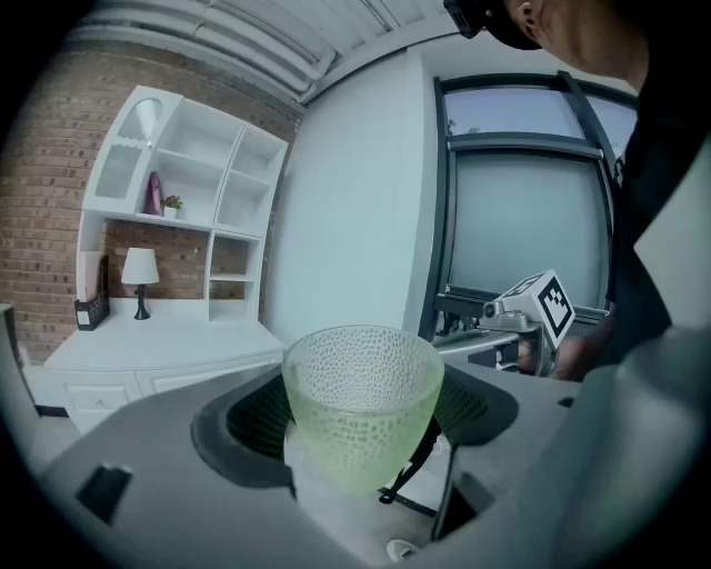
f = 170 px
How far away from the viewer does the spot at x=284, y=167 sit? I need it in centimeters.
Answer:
118.2 centimeters.
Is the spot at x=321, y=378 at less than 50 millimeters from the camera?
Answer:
No.
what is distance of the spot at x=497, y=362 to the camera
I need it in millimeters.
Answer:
129 millimeters.
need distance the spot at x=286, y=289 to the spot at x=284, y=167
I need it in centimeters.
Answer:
103.1 centimeters.
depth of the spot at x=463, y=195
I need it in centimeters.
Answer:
69.1 centimeters.
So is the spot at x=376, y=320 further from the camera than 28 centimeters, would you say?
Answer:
Yes.
